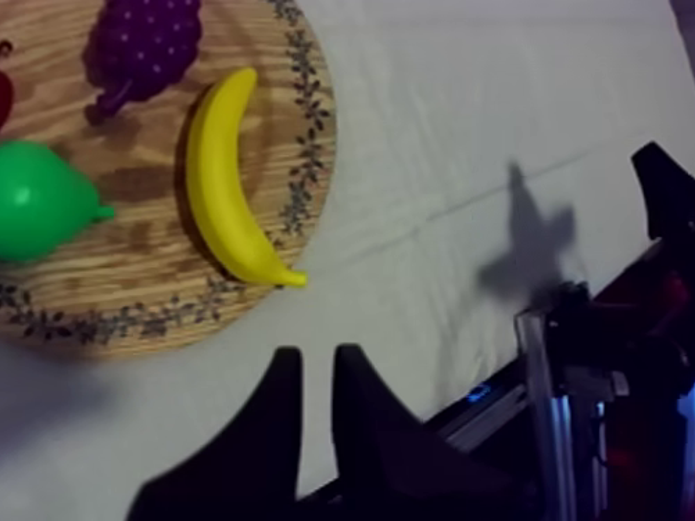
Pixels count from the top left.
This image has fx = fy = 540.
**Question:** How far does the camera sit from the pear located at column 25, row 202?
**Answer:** 254 mm or so.

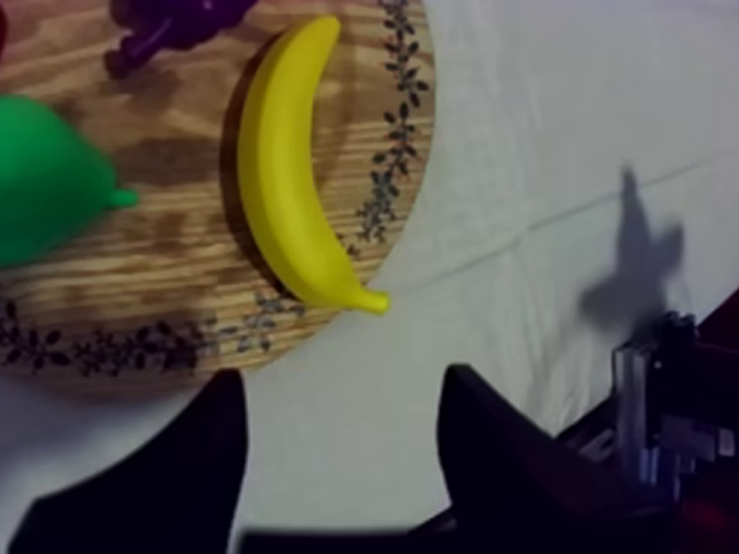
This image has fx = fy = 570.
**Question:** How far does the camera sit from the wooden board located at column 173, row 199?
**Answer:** 274 mm or so.

